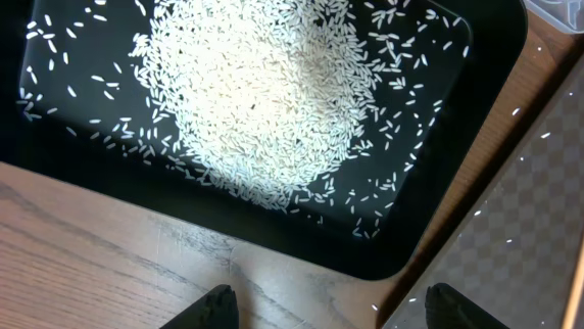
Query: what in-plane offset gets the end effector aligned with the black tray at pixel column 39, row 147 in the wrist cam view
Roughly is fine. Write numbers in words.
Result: Left by eighteen centimetres; up by zero centimetres
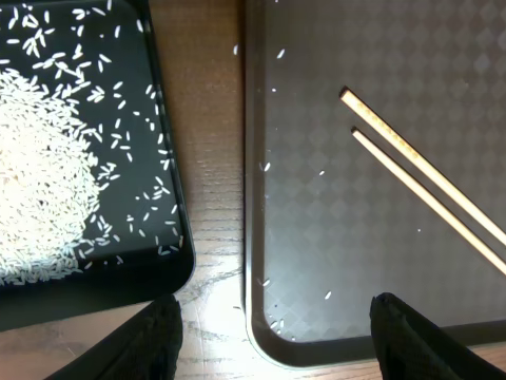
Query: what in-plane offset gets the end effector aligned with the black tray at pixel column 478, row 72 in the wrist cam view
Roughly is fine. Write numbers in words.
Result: Right by fifteen centimetres; up by four centimetres
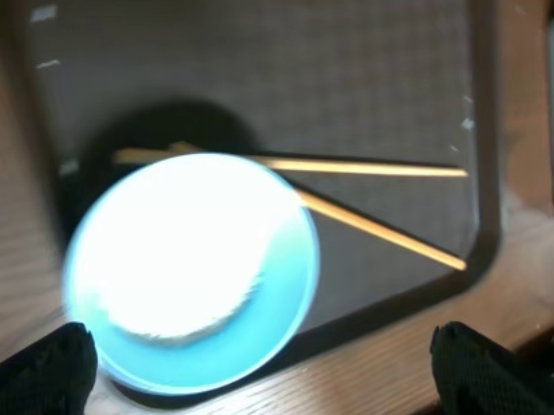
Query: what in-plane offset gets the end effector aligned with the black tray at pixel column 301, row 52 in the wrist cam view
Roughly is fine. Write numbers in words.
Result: Right by two centimetres; up by three centimetres
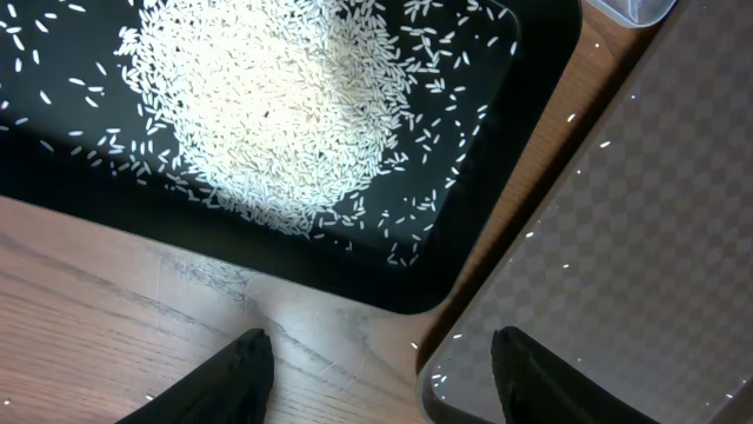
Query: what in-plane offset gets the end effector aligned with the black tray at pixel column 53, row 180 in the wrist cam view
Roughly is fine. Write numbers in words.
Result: Left by seventeen centimetres; up by zero centimetres
